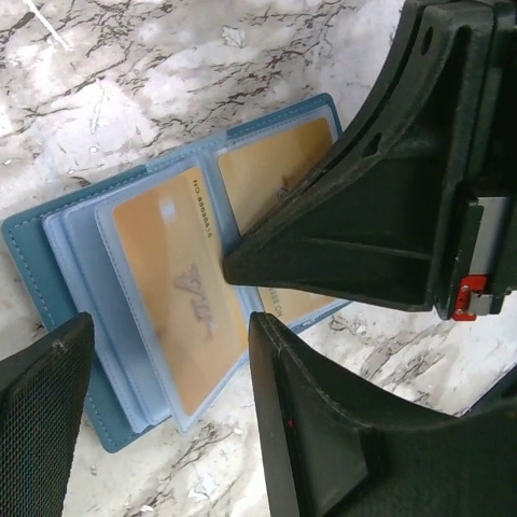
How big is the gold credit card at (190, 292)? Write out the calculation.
Actual size ~ 8.7 cm
Endpoints: (154, 187), (220, 379)
Size in pixels = sqrt((220 - 154)**2 + (379 - 187)**2) = 203 px
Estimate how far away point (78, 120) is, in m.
0.17
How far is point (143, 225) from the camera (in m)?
0.17
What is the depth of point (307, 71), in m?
0.22
